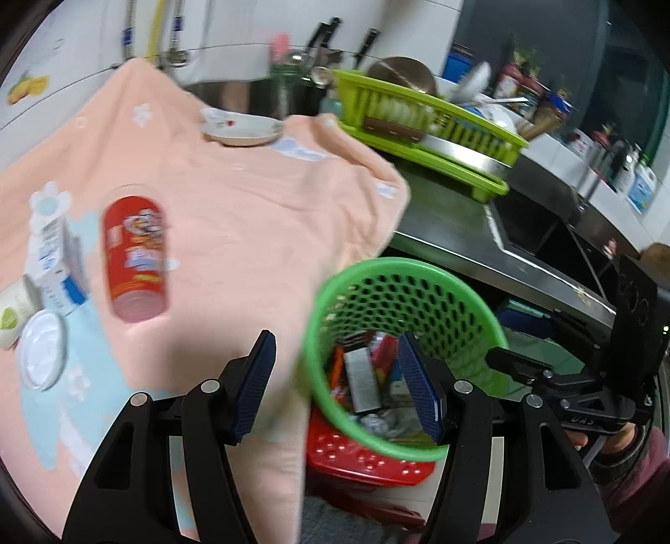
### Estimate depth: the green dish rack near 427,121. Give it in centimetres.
Depth: 41.3 centimetres.

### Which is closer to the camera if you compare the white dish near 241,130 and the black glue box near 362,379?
I'd say the black glue box.

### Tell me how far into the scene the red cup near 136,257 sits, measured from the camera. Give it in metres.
Somewhere near 0.168 metres.

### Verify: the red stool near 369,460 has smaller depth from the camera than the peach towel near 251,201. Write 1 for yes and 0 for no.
0

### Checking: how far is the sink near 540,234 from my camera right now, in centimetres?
71.6 centimetres.

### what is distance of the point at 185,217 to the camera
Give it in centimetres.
Close to 28.7 centimetres.

